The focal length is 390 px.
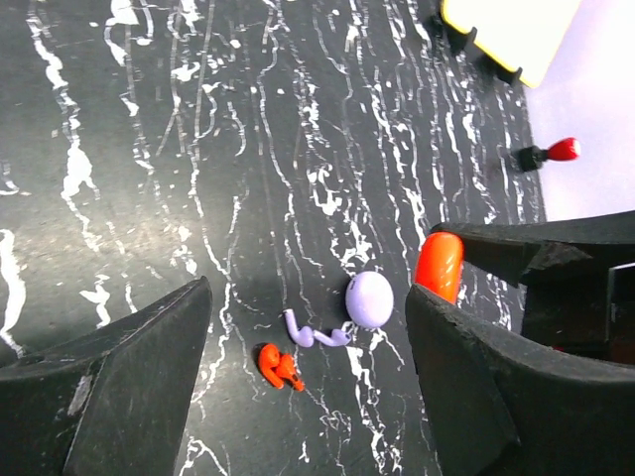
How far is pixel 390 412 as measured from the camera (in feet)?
1.17

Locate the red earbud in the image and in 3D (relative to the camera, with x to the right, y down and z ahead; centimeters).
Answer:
(279, 366), at (-2.2, 8.8, 27.3)

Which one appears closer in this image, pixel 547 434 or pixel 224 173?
pixel 547 434

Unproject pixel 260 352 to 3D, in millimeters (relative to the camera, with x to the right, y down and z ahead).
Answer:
(-35, 78, 271)

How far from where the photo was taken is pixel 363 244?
1.179 ft

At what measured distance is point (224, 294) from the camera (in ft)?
0.86

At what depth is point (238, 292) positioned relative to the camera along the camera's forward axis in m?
0.27

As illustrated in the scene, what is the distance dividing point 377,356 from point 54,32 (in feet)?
1.09

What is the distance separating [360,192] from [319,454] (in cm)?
22.4

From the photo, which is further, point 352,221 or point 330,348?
point 352,221

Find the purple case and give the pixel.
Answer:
(369, 298)

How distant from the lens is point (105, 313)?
0.21 m

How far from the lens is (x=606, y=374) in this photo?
0.06m

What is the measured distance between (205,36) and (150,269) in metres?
0.17

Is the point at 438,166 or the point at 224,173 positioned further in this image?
the point at 438,166

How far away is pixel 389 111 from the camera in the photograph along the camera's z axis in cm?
41.2

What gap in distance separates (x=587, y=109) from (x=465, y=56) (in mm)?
271

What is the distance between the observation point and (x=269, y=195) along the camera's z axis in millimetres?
297

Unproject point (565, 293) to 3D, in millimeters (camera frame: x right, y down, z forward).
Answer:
(142, 29, 214)
